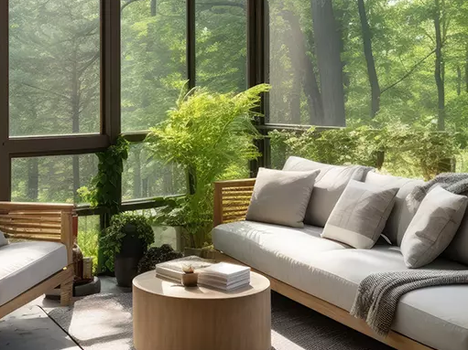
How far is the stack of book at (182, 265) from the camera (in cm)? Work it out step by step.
Endpoints: (156, 275), (210, 263)
Real size ≈ 32.6 cm
Apparent size = √((210 − 156)² + (275 − 263)²) = 55 px
Focal length ≈ 640 px
Distance from the camera = focal length × real size ÷ apparent size = 640 × 32.6 ÷ 55 = 379.3 cm
